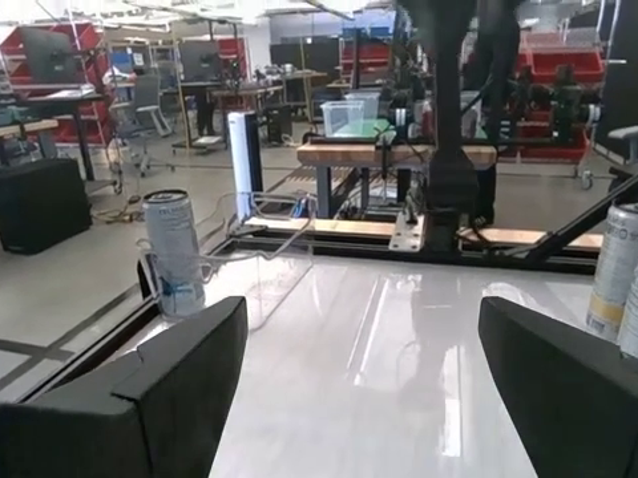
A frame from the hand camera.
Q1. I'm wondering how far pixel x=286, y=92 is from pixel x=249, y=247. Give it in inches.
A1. 172.2

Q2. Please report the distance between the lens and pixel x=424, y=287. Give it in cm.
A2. 62.8

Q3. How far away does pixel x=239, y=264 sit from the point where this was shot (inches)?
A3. 28.6

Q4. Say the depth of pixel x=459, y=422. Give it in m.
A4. 0.386

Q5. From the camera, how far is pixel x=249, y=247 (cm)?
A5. 79.9

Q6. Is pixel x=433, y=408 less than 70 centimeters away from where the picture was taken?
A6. yep

